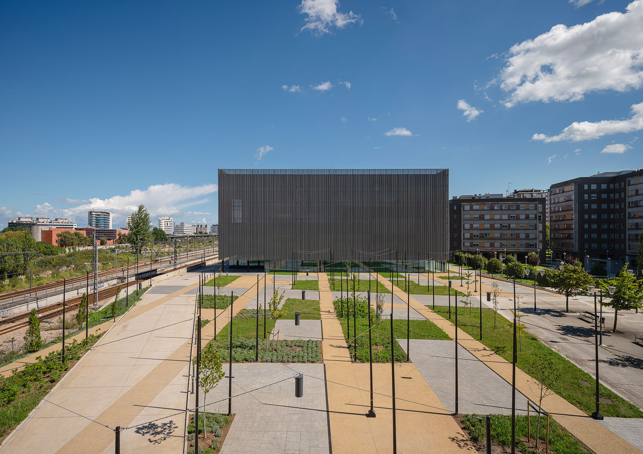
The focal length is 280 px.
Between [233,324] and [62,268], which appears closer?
[233,324]

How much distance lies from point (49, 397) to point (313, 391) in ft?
31.5

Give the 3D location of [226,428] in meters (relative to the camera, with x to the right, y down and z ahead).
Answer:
(-3.43, 7.24, 9.97)

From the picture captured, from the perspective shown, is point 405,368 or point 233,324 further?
point 233,324

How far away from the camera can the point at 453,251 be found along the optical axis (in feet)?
219

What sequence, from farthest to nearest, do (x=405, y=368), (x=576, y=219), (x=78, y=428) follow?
(x=576, y=219) > (x=405, y=368) > (x=78, y=428)

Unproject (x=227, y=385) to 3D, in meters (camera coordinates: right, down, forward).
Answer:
(-4.39, 7.37, 12.88)

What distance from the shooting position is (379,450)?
8.99 m

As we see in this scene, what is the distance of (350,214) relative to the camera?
4669 centimetres

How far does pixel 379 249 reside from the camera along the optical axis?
4647 cm

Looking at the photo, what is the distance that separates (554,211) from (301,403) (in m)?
81.8

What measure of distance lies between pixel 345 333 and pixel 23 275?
47.8 metres

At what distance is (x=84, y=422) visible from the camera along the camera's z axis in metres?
8.98

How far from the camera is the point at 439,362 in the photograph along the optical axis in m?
15.3

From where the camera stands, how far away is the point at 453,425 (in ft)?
33.5

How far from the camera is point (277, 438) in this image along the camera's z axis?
31.0ft

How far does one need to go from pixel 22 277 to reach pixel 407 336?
50164 millimetres

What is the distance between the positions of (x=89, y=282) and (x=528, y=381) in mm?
45741

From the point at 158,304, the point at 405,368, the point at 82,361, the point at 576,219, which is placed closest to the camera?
the point at 82,361

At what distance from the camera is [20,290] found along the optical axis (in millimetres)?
32188

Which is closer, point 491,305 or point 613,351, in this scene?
point 613,351

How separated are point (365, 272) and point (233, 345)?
32.7 m

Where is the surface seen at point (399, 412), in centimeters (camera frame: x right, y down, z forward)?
(307, 735, 1095)
